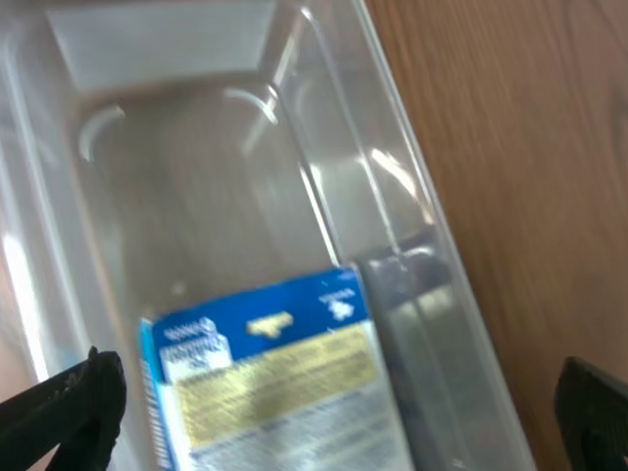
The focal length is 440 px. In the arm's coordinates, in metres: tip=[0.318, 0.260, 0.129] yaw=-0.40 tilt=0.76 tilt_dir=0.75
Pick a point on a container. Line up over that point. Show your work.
Container: at (195, 139)
Going straight down, the gripper lands at: (250, 367)
Gap right in the image ≈ -0.031 m
Gap up in the image ≈ 0.115 m
Image right, in the arm's axes = (cos(yaw), sin(yaw)) = (cos(-0.40), sin(-0.40)) = (0.921, -0.389)
Image up, in the arm's axes = (-sin(yaw), cos(yaw)) = (0.389, 0.921)
Move = gap right × image right + gap up × image up = -0.031 × (0.921, -0.389) + 0.115 × (0.389, 0.921) = (0.016, 0.118) m
New position = tip + move = (0.318, 0.260) + (0.016, 0.118) = (0.334, 0.378) m
Distance to move = √(0.016² + 0.118²) = 0.119 m
Already lined up (within 0.02 m)? 0.119 ≥ 0.02, so no
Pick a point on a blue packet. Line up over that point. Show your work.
Blue packet: at (269, 388)
Going straight down, the gripper lands at: (250, 367)
Gap right in the image ≈ 0.009 m
Gap up in the image ≈ -0.008 m
Image right, in the arm's axes = (cos(yaw), sin(yaw)) = (cos(-0.40), sin(-0.40)) = (0.921, -0.389)
Image up, in the arm's axes = (-sin(yaw), cos(yaw)) = (0.389, 0.921)
Move = gap right × image right + gap up × image up = 0.009 × (0.921, -0.389) + (-0.008) × (0.389, 0.921) = (0.005, -0.011) m
New position = tip + move = (0.318, 0.260) + (0.005, -0.011) = (0.323, 0.249) m
Distance to move = √(0.005² + (-0.011)²) = 0.012 m
Already lined up (within 0.02 m)? 0.012 < 0.02, so yes
